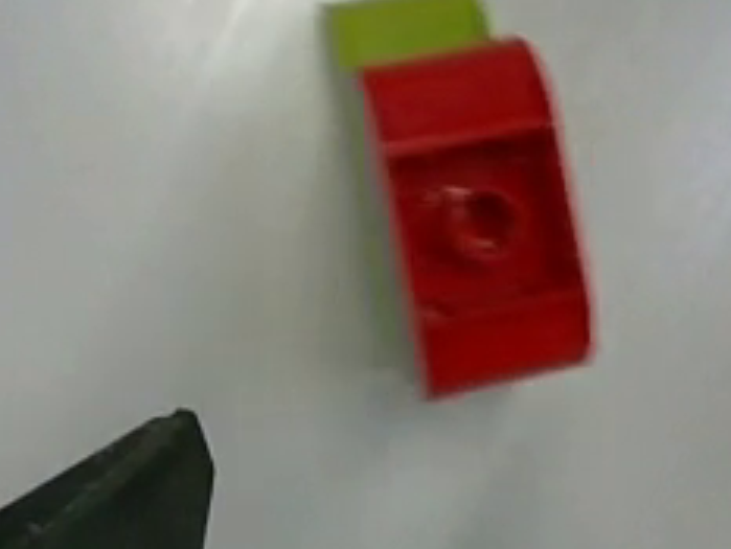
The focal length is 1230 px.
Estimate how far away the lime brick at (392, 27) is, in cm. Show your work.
Real size ~ 3.2 cm
Edge pixels: (328, 43), (481, 6)
Apparent size = sqrt((481 - 328)**2 + (43 - 6)**2) = 157 px
Distance from the camera = focal length * real size / apparent size = 1230 * 3.2 / 157 = 25.1 cm
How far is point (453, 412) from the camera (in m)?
0.274
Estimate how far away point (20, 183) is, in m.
0.250
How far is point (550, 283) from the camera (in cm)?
21.9
